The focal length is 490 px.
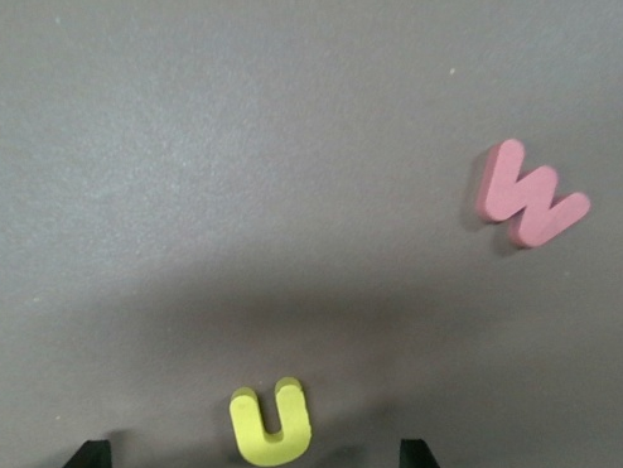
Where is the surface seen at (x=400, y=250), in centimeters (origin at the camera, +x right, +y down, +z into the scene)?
(2.8, 0.5, 15.8)

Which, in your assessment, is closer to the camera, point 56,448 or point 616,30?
point 56,448

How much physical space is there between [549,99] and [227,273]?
0.389 ft

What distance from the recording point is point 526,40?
0.539 ft

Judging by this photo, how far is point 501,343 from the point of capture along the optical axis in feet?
0.53

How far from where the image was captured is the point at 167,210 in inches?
5.87

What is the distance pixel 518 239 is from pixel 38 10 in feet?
0.53

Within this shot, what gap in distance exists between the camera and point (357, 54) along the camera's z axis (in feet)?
0.52

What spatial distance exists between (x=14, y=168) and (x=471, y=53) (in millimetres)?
146

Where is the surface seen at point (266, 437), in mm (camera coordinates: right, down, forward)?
(-14, 63, 147)

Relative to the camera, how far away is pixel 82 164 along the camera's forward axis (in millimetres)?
146

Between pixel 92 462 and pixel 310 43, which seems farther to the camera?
pixel 310 43

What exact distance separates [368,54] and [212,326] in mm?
98

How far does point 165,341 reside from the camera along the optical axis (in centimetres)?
14.9

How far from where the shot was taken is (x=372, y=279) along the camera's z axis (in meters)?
0.16

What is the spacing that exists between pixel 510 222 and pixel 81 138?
0.449 feet

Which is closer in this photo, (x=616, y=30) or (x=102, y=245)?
(x=102, y=245)

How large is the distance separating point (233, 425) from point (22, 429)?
6.6 centimetres

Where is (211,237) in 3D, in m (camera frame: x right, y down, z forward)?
(-0.031, 0.001, 0.151)

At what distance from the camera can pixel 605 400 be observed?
168mm

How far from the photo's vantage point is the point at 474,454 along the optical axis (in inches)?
6.35
